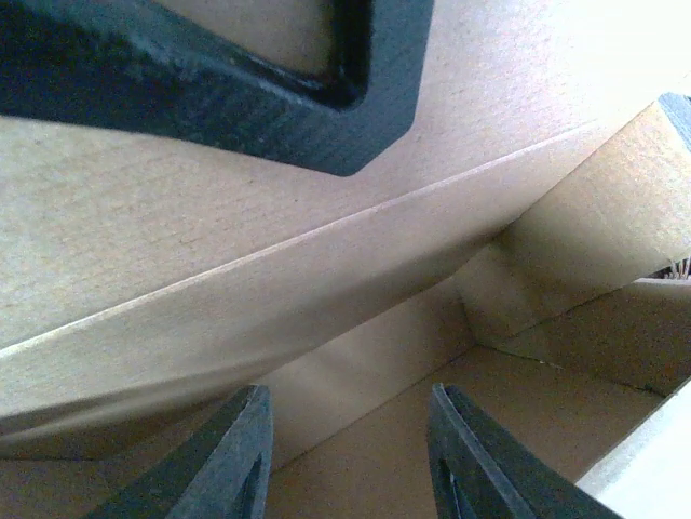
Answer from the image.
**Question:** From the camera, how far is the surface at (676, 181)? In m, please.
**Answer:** 0.152 m

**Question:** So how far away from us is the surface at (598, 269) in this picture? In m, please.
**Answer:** 0.192 m

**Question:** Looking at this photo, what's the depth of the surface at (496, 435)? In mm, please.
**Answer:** 70 mm

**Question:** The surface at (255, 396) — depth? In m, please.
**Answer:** 0.090 m

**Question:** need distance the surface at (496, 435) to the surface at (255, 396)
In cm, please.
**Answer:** 4.9 cm

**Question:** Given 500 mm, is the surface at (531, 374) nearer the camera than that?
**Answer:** yes

